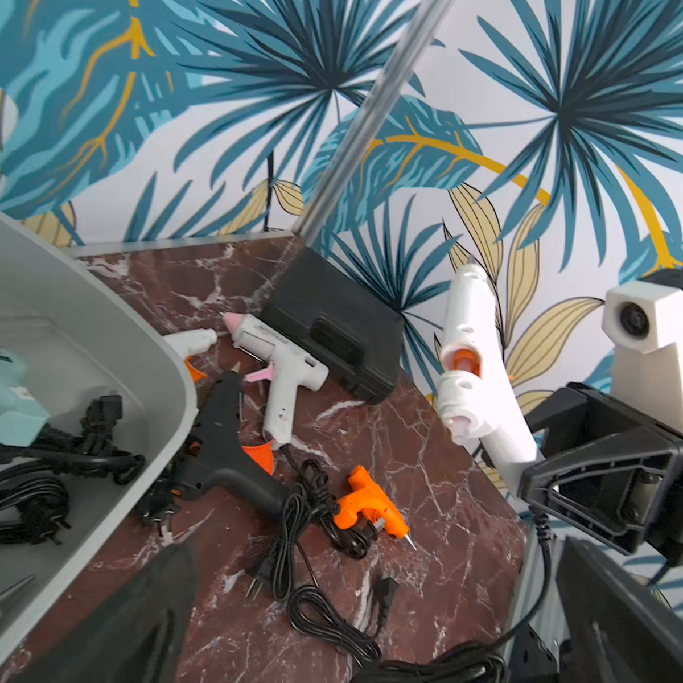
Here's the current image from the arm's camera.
The sideways correction needed to align the end effector with the white labelled glue gun at (x=478, y=408) is 46 millimetres right.
Along where the gripper points, the separation between its tips and the white labelled glue gun at (x=478, y=408) is 80 millimetres.
